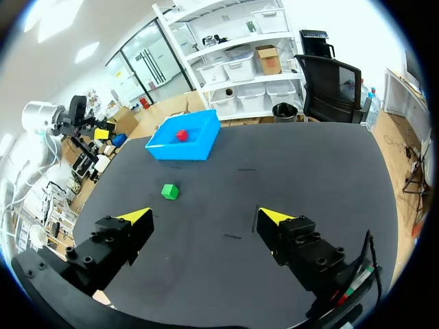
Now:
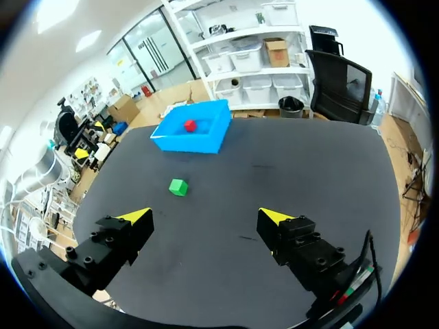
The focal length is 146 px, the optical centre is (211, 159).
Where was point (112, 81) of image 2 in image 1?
[110, 93]
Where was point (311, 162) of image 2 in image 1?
[296, 162]
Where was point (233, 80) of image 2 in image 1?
[227, 90]
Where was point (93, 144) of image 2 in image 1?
[93, 156]
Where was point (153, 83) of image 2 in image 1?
[151, 95]
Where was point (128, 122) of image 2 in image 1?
[127, 134]
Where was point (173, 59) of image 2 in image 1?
[170, 71]
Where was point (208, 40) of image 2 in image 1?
[202, 51]
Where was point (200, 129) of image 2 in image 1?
[191, 138]
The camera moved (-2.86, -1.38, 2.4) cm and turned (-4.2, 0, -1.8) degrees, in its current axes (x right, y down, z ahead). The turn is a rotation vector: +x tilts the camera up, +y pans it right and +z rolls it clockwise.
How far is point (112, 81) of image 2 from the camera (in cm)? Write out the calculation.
Match in image 1: (110, 93)
Lens distortion: too large to triangulate
Depth by eye ≈ 337.2 cm
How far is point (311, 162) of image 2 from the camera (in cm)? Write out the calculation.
Match in image 1: (296, 162)
Lens distortion: too large to triangulate
Depth by eye ≈ 27.1 cm
